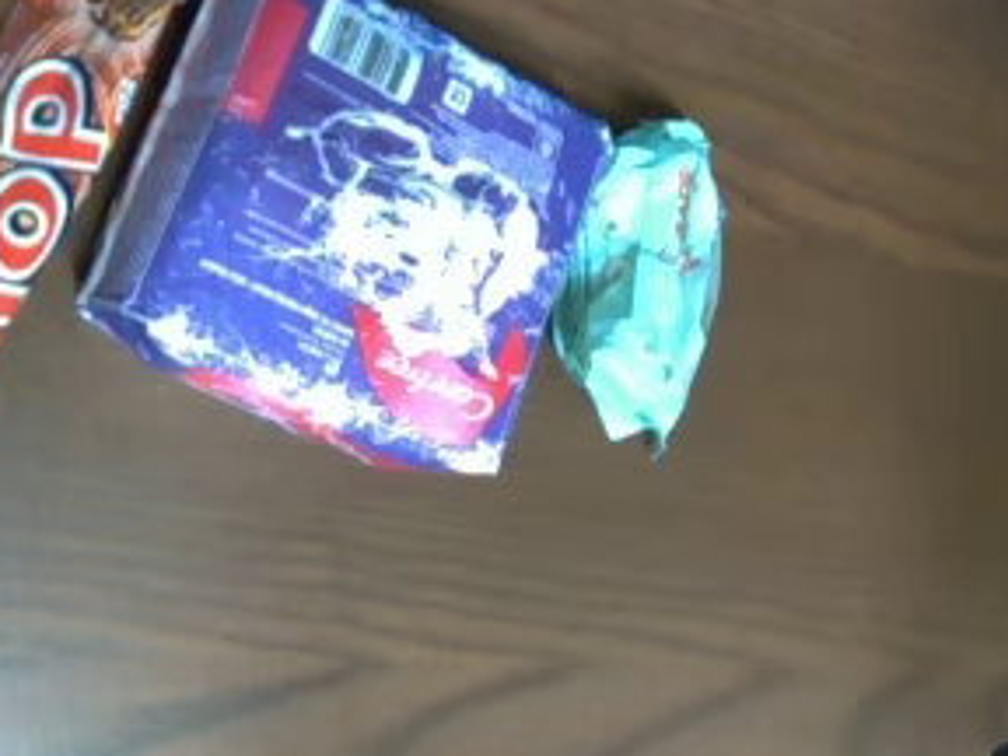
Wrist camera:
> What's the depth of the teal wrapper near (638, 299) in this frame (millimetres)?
It's 382 mm away.
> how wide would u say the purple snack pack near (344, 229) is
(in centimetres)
Best guess: 12.9 cm.
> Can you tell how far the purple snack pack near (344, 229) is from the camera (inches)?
I'd estimate 12.5 in.
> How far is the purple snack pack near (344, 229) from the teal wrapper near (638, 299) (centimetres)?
Just about 11.6 cm.
